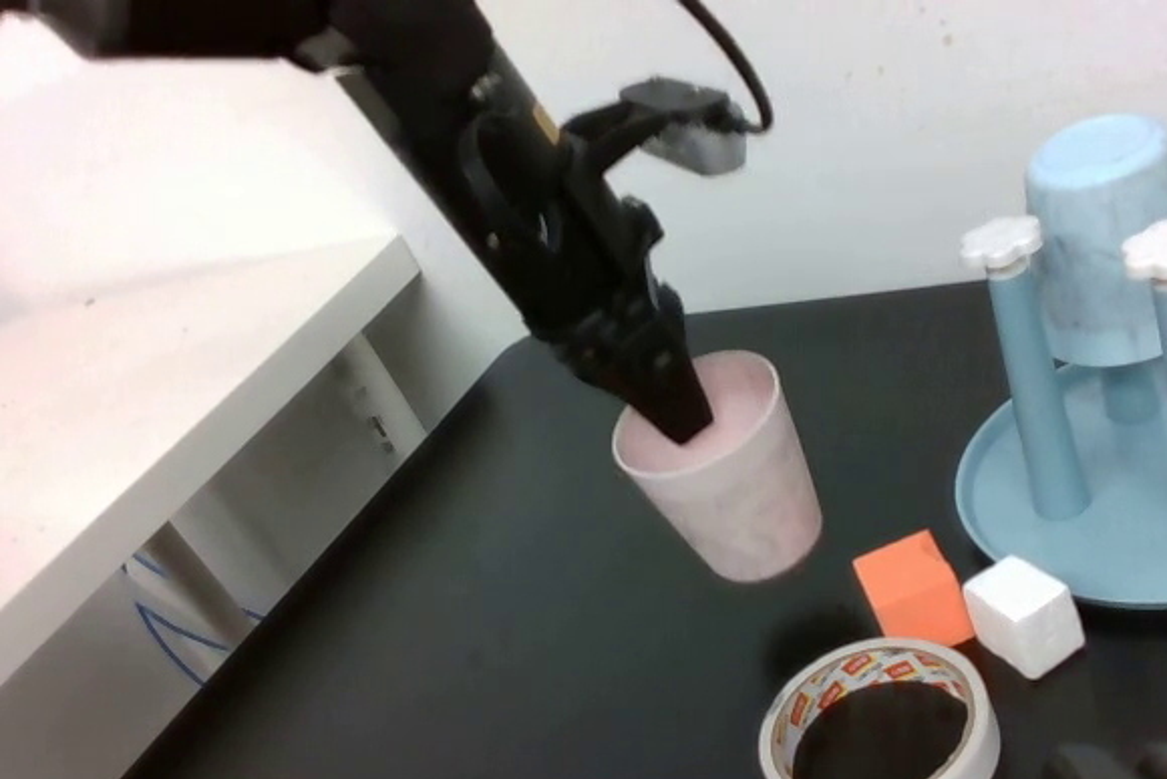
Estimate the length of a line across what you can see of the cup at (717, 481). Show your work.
Physical size ≈ 6.6 cm
Edges: (667, 519), (793, 426)
Apparent size = √((793 - 667)² + (519 - 426)²) = 157 px
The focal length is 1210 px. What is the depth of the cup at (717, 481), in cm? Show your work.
Depth = focal length × physical size / apparent size = 1210 × 6.6 / 157 = 50.9 cm
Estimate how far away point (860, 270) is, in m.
0.80
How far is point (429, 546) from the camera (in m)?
0.73
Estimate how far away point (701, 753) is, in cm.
49.9
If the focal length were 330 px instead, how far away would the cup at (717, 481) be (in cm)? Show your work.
Depth = focal length × physical size / apparent size = 330 × 6.6 / 157 = 13.9 cm
